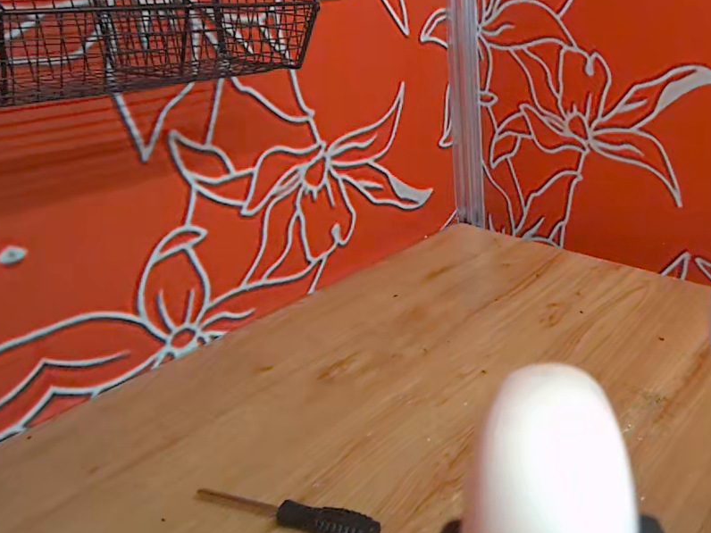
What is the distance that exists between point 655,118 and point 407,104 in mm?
356

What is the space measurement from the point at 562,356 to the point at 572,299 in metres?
0.120

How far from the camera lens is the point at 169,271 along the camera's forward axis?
28.44 inches

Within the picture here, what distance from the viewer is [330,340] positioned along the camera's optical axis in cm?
68.8

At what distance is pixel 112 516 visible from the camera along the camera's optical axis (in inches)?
20.38

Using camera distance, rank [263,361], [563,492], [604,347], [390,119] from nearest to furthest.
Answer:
[563,492] < [604,347] < [263,361] < [390,119]

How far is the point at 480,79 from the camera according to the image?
91.6 centimetres

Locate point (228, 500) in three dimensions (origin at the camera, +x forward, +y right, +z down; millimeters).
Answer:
(505, -82, 157)

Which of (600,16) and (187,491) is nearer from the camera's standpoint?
(187,491)

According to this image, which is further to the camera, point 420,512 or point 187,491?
point 187,491

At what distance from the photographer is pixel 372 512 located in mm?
461

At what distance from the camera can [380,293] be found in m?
0.768

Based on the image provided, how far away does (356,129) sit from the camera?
0.833 meters

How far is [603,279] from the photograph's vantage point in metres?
0.707

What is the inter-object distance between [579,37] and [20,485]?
0.722 m

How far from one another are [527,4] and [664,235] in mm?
368

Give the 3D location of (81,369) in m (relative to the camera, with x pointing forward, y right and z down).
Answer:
(0.692, -0.242, 0.087)

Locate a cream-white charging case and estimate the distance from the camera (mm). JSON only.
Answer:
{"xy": [550, 489], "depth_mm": 66}
